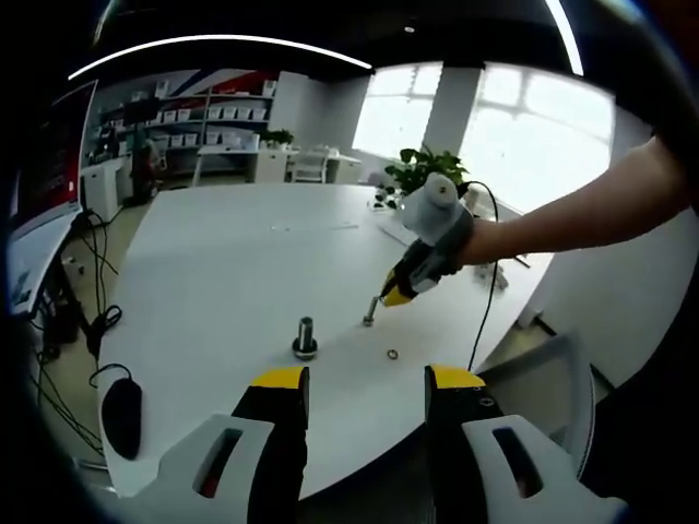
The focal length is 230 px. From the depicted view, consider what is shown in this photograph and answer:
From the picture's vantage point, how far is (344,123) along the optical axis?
424.8 centimetres

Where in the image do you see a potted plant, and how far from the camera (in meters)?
(419, 169), 1.010 meters

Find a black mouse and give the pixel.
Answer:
(120, 414)

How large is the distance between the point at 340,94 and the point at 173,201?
5.10m

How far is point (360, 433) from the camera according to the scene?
226 mm

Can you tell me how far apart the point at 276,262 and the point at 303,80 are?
5.78 m

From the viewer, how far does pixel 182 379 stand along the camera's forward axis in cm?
20.7

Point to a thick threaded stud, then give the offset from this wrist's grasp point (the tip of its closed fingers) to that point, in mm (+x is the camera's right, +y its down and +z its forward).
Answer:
(304, 334), offset (-76, 39, 161)

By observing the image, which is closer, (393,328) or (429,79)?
(393,328)

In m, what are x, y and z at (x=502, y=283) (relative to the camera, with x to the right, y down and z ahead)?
(0.446, 0.056, 0.647)

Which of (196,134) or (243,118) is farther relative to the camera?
(243,118)

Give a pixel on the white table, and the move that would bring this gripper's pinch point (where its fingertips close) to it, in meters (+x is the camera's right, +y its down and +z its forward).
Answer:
(218, 262), offset (-0.317, -0.058, 0.313)

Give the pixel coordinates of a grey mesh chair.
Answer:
[552,377]

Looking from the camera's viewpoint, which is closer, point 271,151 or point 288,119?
point 271,151

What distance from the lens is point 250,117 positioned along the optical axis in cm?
386.4

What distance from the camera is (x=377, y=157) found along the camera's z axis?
12.137ft

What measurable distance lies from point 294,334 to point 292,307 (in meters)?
0.07

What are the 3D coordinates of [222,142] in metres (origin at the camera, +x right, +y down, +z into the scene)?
(-3.047, -2.651, 3.752)

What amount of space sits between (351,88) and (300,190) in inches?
176.29

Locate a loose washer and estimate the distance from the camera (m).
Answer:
(392, 354), 0.353 m

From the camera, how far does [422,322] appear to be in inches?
17.16

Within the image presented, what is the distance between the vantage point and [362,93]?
12.197 ft

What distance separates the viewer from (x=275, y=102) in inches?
157.49
